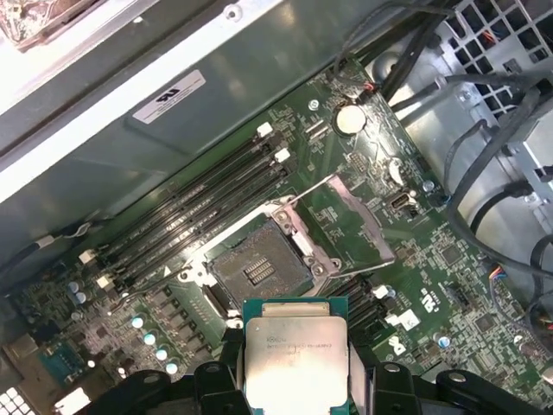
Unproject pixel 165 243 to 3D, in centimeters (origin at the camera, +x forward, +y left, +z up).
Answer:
(24.7, 8.0, -2.3)

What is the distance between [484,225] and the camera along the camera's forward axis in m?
0.264

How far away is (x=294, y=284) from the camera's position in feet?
0.812

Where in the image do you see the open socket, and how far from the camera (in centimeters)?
(260, 271), 24.8 centimeters

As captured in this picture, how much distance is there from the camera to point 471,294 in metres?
0.254

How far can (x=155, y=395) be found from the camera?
0.317ft

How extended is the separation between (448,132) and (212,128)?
0.180 m

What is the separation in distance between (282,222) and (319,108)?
85 mm

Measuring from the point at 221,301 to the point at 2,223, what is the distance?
0.146 m

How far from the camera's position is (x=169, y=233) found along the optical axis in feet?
0.806

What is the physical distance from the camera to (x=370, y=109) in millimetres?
244

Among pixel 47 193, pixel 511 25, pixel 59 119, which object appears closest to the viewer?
pixel 59 119

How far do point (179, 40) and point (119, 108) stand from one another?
0.025 meters

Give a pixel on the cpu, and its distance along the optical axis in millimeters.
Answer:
[294, 353], 136 millimeters

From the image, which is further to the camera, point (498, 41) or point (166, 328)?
point (166, 328)

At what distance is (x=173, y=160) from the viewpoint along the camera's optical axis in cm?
21.5

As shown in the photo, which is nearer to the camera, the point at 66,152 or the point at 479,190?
the point at 66,152

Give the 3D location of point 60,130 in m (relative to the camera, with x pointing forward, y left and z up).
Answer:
(0.095, 0.061, 0.023)

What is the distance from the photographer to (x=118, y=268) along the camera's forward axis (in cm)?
24.3
